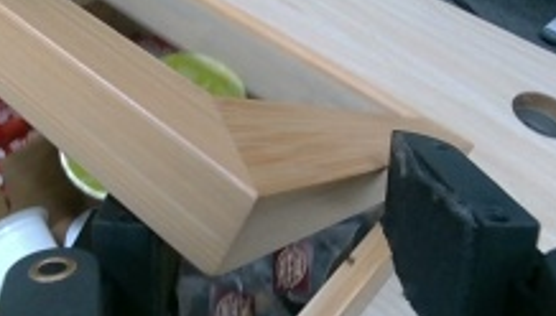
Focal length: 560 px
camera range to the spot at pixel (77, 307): 60 mm.
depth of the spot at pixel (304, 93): 295 mm.
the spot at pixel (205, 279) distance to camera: 211 mm.
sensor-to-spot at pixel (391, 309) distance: 298 mm.
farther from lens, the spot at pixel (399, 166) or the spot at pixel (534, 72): The spot at pixel (534, 72).
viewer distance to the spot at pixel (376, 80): 425 mm.
